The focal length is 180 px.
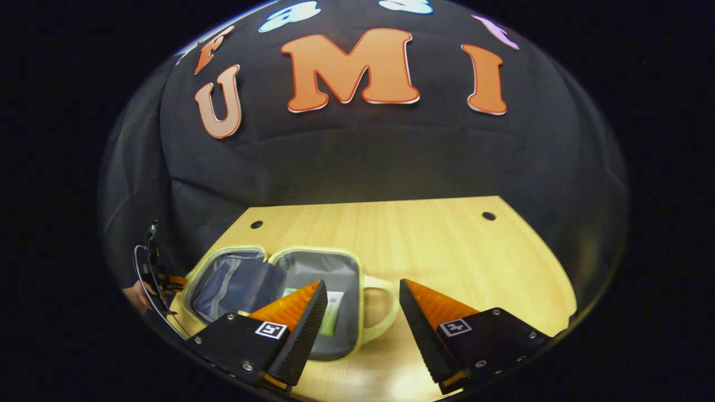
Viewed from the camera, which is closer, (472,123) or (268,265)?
(268,265)

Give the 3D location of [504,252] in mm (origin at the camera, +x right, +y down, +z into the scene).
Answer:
(406, 105, 372)

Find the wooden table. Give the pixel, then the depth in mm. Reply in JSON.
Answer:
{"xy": [447, 246], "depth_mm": 425}

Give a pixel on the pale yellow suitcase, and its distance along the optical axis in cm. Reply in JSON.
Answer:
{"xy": [246, 282], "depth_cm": 28.4}

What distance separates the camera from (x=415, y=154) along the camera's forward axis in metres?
0.490

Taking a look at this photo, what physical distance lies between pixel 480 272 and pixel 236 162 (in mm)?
819

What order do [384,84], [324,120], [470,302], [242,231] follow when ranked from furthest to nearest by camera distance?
[242,231] > [324,120] > [384,84] > [470,302]

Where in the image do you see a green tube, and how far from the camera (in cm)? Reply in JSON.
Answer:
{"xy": [333, 314], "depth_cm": 28.3}

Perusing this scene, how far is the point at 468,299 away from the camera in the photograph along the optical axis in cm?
29.1

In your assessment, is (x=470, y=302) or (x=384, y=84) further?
(x=384, y=84)

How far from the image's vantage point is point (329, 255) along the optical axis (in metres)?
0.359

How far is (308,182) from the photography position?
58.1cm

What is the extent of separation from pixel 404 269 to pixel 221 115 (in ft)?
2.418

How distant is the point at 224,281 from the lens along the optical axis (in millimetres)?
291

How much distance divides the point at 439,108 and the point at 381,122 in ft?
0.560

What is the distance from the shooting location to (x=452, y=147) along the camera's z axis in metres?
0.457

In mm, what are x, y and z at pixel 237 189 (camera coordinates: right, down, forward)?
(-465, -131, 611)

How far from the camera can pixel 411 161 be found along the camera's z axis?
19.97 inches

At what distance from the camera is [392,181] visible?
565mm

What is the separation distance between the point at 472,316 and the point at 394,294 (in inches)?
10.86
